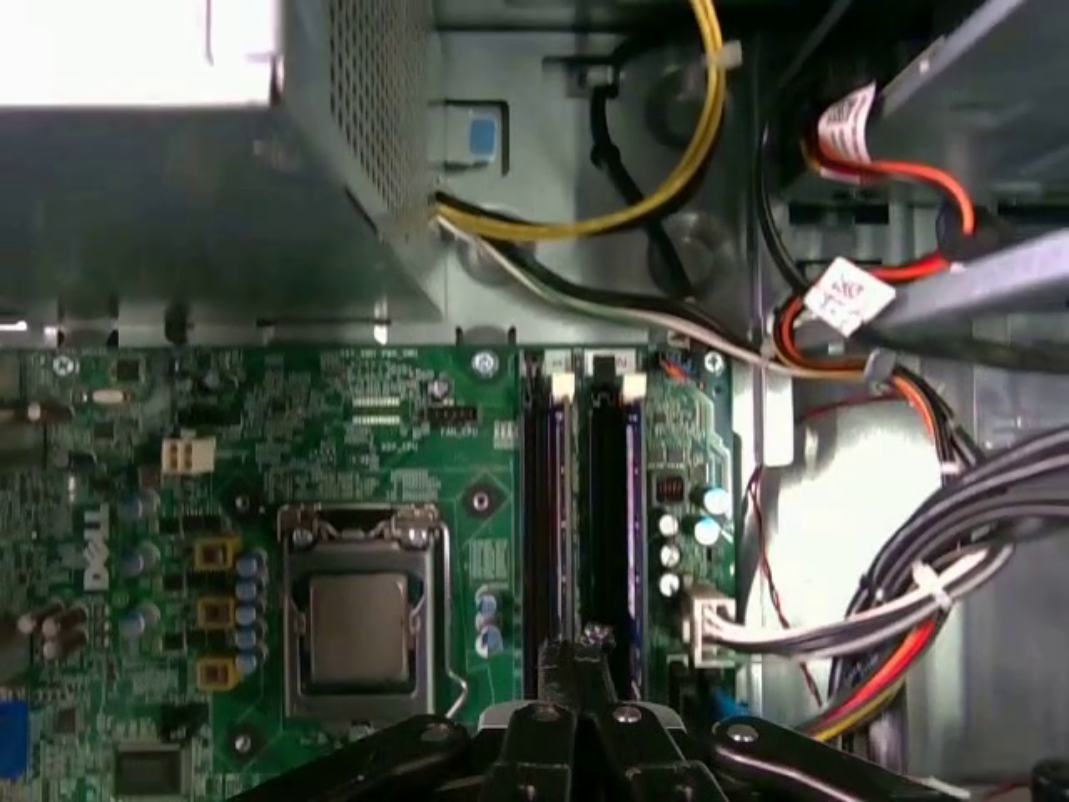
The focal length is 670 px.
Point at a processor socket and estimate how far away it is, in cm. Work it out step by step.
Pixel: (361, 629)
Edges: (359, 573), (359, 689)
Size in pixels = 689 - 573 = 116 px
Physical size ~ 3.5 cm
Distance from the camera = focal length * physical size / size in pixels = 670 * 3.5 / 116 = 20.2 cm
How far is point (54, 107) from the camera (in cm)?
6.9
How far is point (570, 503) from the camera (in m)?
0.205
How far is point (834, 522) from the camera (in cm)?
22.5
